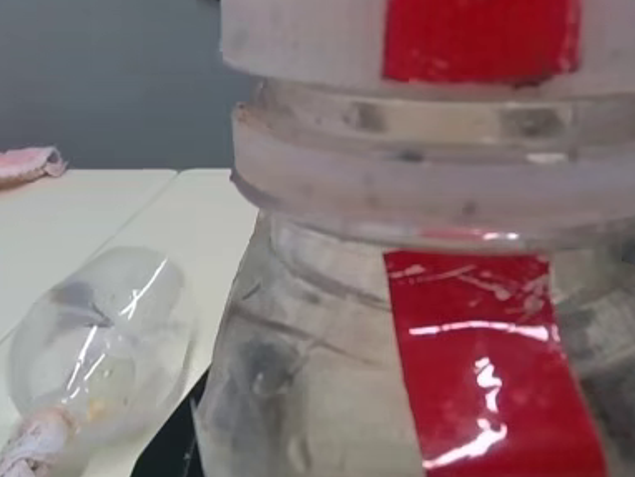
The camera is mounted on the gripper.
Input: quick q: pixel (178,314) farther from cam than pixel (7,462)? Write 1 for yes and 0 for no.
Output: 1
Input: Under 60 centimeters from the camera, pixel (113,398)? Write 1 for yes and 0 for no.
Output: 1
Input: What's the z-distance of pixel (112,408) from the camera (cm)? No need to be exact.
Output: 29
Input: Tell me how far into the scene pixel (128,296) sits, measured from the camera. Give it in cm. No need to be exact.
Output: 32
